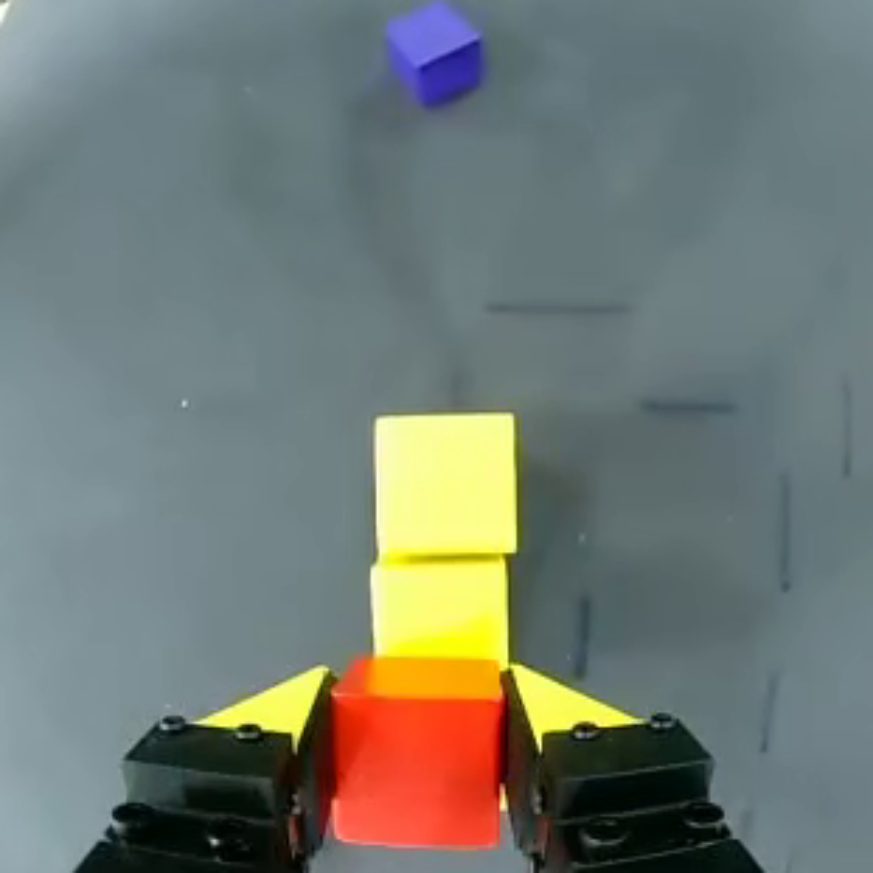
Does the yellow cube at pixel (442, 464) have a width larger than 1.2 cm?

yes

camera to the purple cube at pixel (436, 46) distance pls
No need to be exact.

19 cm or so.

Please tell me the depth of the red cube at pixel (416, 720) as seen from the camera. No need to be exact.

Roughly 9 cm from the viewpoint.

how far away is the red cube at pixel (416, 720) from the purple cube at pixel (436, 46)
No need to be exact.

I get 23 cm.

